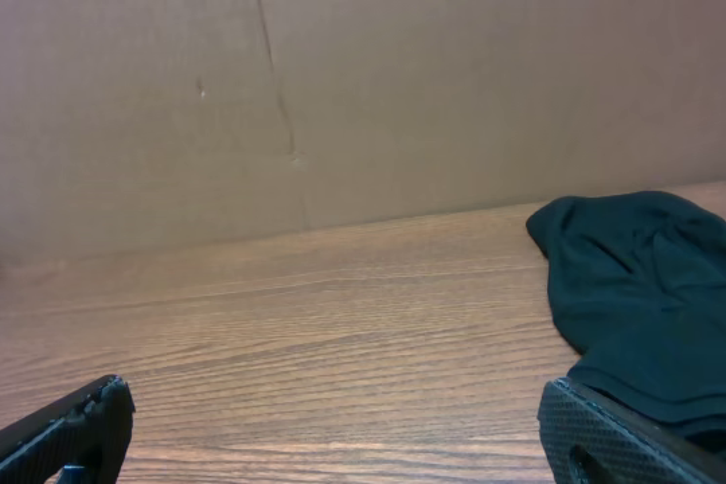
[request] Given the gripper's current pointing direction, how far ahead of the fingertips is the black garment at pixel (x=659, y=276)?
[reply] approx. 0.265 m
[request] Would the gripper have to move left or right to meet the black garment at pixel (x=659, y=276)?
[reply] right
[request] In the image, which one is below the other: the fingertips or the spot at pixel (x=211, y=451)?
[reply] the spot at pixel (x=211, y=451)
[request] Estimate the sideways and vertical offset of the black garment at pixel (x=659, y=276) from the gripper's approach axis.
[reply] right 0.286 m and down 0.117 m
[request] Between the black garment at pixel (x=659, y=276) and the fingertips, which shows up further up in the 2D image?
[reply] the black garment at pixel (x=659, y=276)
